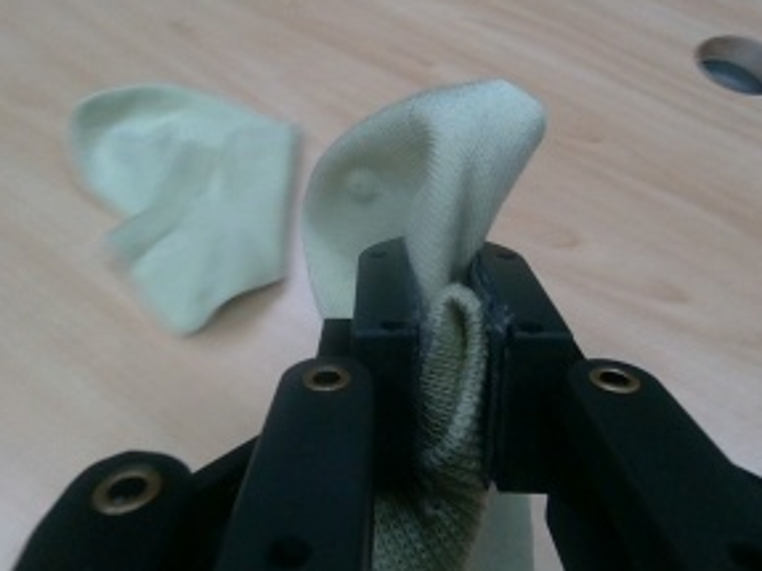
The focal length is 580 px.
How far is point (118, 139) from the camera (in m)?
0.27
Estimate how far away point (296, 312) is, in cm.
23.7
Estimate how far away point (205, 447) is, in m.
0.21
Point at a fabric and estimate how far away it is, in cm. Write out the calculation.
Location: (187, 160)
Edge pixels: (120, 224), (295, 147)
Size in the image = sqrt((295 - 120)**2 + (224 - 147)**2) = 191 px
Real size ~ 8.5 cm
Depth = focal length * real size / size in the image = 580 * 8.5 / 191 = 25.8 cm
